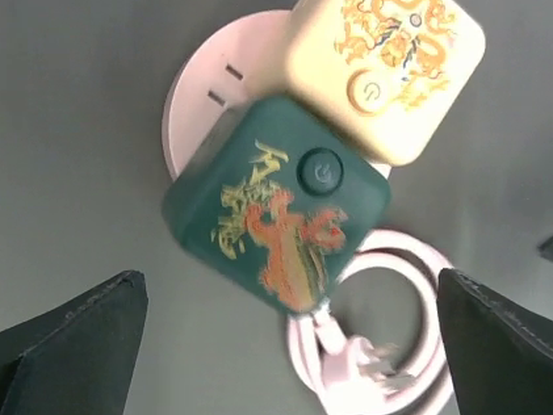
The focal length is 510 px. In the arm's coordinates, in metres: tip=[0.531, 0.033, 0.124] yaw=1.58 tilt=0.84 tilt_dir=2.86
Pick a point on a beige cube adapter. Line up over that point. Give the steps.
Beige cube adapter: pixel (377, 51)
Where the gripper would land: (277, 275)
Gap right in the picture ~ 0.032 m
Gap up in the picture ~ 0.071 m
Picture right, in the arm's axes = (cos(yaw), sin(yaw)) = (cos(1.58), sin(1.58)) = (-0.009, 1.000)
Picture up, in the arm's axes = (-sin(yaw), cos(yaw)) = (-1.000, -0.009)
Move = gap right * picture right + gap up * picture up = 0.032 * (-0.009, 1.000) + 0.071 * (-1.000, -0.009) = (-0.071, 0.031) m
New position = tip + move = (0.531, 0.033) + (-0.071, 0.031) = (0.460, 0.064) m
Distance to move = sqrt((-0.071)**2 + 0.031**2) = 0.077 m
Lined up to begin with (within 0.02 m)? 0.077 >= 0.02, so no
